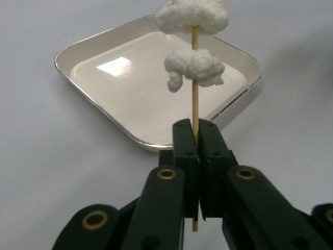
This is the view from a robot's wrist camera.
Pick the nearer of the spot at pixel 41,208 and the spot at pixel 2,49. Answer: spot at pixel 41,208
Pick the nearer of the spot at pixel 150,131 and the spot at pixel 190,149. Answer: spot at pixel 190,149
Find the real distance, not the image one, between the spot at pixel 41,208 and the spot at pixel 190,149. I need it in cm. Just the number. Answer: 10.6
Looking at this photo, what's the depth of the spot at pixel 330,168? I need it in cm. Just the number. Answer: 16.5
Say the depth of the spot at pixel 9,122. I need it in cm. Just the number. Answer: 17.4
